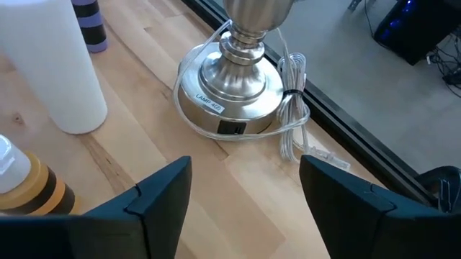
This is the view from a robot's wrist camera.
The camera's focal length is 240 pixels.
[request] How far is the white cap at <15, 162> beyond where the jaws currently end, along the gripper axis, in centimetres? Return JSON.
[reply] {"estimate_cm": 0.9}
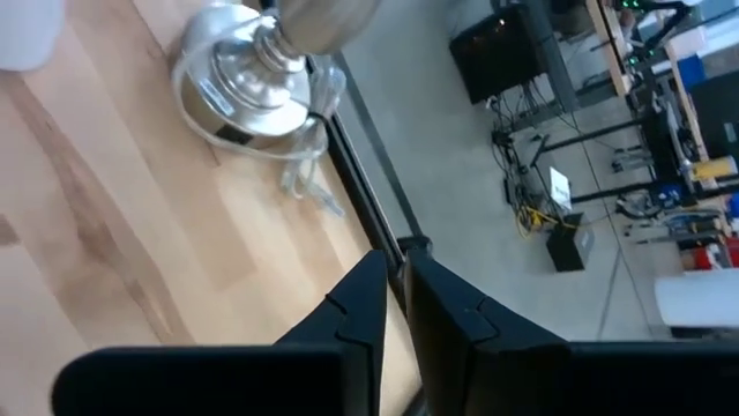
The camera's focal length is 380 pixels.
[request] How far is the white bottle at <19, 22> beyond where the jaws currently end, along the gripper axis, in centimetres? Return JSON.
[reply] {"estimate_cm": 18.3}
